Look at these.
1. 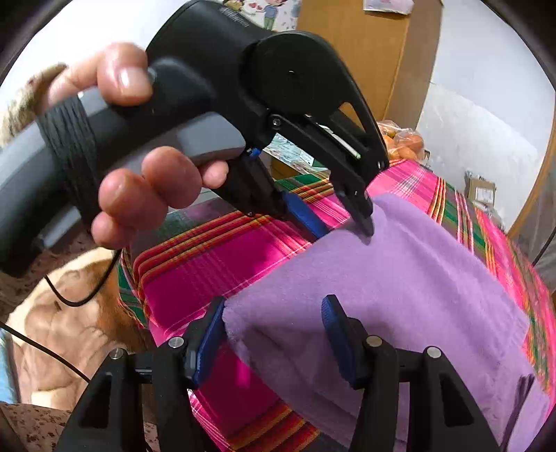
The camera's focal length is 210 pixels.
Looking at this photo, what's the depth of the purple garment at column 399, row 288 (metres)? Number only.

0.135

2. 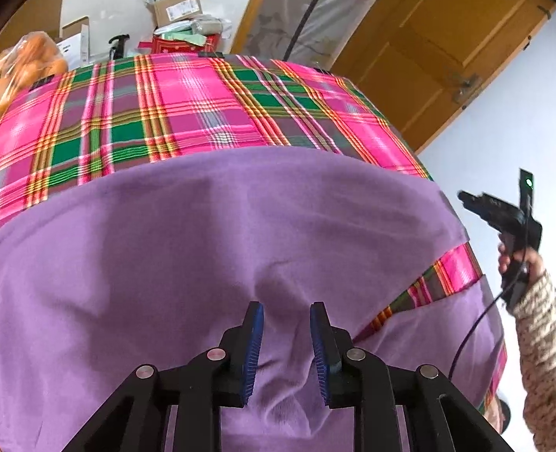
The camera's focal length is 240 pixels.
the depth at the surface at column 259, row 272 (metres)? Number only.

0.174

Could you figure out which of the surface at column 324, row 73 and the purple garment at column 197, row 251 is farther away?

surface at column 324, row 73

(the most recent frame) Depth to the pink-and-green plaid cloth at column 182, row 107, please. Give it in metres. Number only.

0.249

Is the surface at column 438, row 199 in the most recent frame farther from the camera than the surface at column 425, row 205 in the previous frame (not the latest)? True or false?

true

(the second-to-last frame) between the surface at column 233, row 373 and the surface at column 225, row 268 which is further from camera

surface at column 225, row 268

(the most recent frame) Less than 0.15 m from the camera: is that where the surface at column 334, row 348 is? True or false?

true

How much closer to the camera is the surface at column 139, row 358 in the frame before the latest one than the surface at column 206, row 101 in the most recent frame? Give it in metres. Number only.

0.206

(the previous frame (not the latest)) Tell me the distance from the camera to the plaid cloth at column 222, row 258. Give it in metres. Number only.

0.144

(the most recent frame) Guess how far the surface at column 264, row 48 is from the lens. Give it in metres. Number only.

1.280

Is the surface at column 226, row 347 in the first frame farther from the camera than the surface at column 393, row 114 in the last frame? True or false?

false

